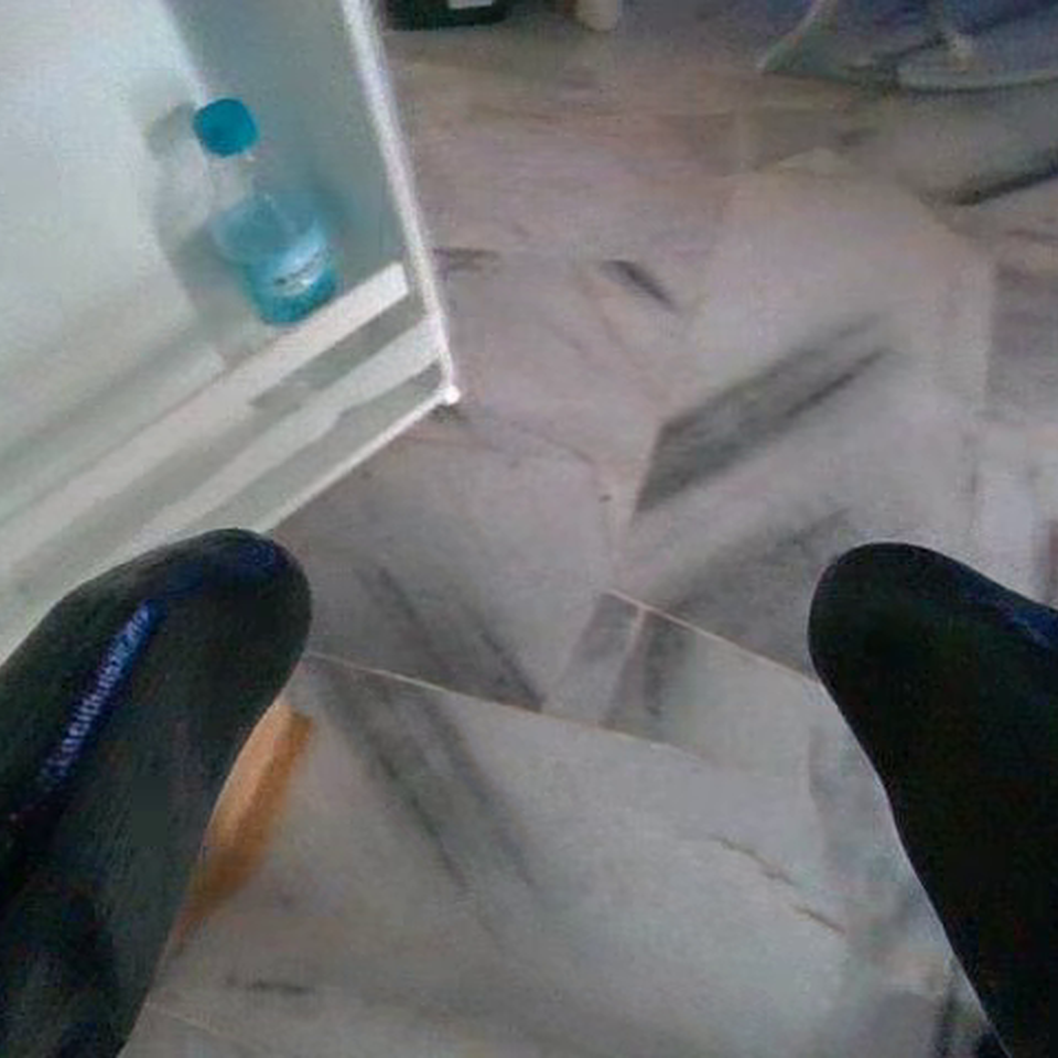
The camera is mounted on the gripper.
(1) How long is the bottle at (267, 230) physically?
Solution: Approximately 4.8 inches
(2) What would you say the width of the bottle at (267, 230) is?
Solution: Approximately 2.2 inches
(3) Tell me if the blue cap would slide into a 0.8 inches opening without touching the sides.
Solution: No
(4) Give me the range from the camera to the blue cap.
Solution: Approximately 18.9 inches
